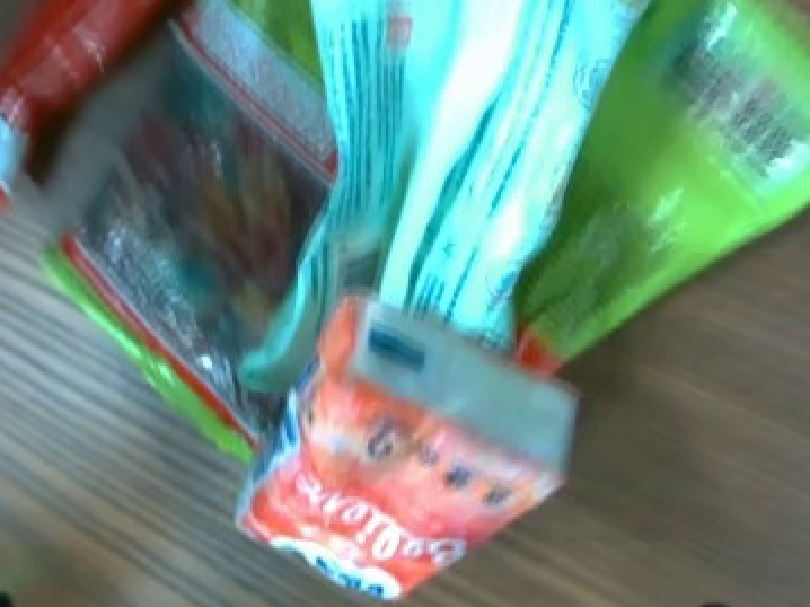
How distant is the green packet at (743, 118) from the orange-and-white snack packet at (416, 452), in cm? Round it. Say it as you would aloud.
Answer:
Ten centimetres
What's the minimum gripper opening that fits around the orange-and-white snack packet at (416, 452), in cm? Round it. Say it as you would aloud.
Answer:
Five centimetres
